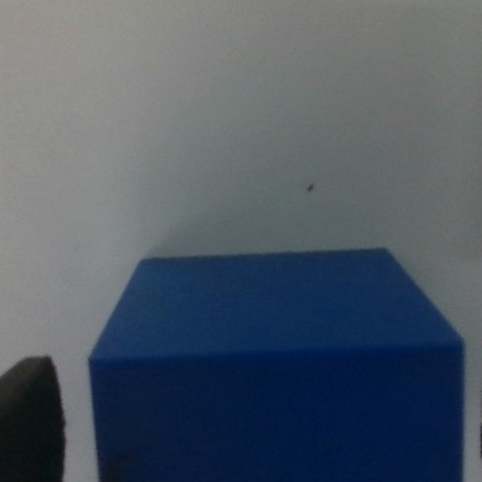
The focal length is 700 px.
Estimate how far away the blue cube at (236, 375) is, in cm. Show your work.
Physical size ≈ 5.4 cm
Edge pixels: (91, 375), (462, 375)
Apparent size = 462 − 91 = 371 px
Distance from the camera = focal length × physical size / apparent size = 700 × 5.4 / 371 = 10.2 cm
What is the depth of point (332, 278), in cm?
13.4
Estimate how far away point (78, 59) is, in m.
0.144
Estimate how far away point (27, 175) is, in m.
0.148
